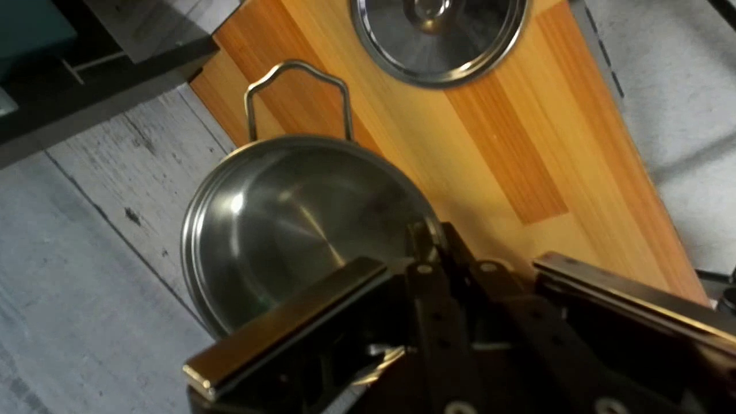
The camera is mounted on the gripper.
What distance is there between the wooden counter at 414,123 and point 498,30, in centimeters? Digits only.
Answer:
7.3
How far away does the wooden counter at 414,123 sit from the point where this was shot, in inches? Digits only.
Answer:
10.7
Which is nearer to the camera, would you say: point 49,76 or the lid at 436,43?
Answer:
lid at 436,43
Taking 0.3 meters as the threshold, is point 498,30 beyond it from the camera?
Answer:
No
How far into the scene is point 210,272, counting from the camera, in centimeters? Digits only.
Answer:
17.4
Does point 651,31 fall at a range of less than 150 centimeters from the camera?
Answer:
Yes
